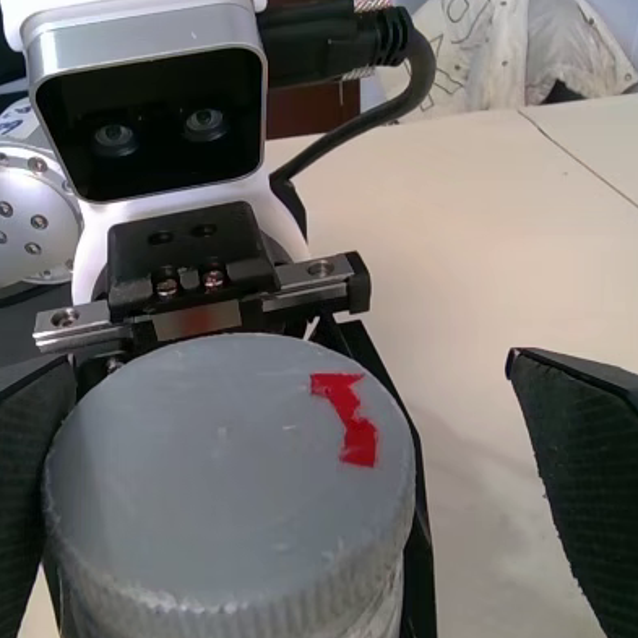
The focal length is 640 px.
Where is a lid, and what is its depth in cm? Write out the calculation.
Position in the image: (226, 492)
Edge pixels: (46, 494), (413, 494)
Size in pixels = 413 − 46 = 367 px
Physical size ≈ 4.4 cm
Distance = focal length × physical size / size in pixels = 640 × 4.4 / 367 = 7.7 cm
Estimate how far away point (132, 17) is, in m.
0.11
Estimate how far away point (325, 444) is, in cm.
8.0
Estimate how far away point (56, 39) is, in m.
0.11
